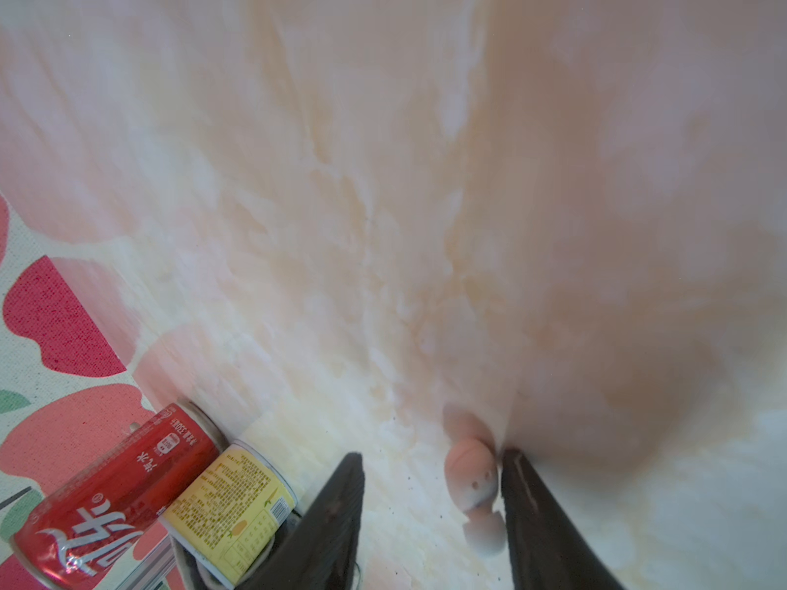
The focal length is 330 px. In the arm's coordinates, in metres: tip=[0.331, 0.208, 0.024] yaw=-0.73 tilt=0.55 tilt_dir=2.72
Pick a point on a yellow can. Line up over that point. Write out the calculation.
Yellow can: at (226, 517)
Spot straight below the gripper: (443, 452)
Error right in the picture ≈ -0.150 m
Error up in the picture ≈ -0.164 m
Picture right, in the arm's axes = (cos(yaw), sin(yaw)) = (cos(-0.73), sin(-0.73)) = (0.745, -0.667)
Picture up, in the arm's axes = (-sin(yaw), cos(yaw)) = (0.667, 0.745)
Move = error right × picture right + error up × picture up = -0.150 × (0.745, -0.667) + (-0.164) × (0.667, 0.745) = (-0.221, -0.022) m
Goal = tip + move = (0.331, 0.208) + (-0.221, -0.022) = (0.110, 0.186) m
Distance to move = √((-0.221)² + (-0.022)²) = 0.222 m
Already lined up (within 0.02 m)? 0.222 ≥ 0.02, so no
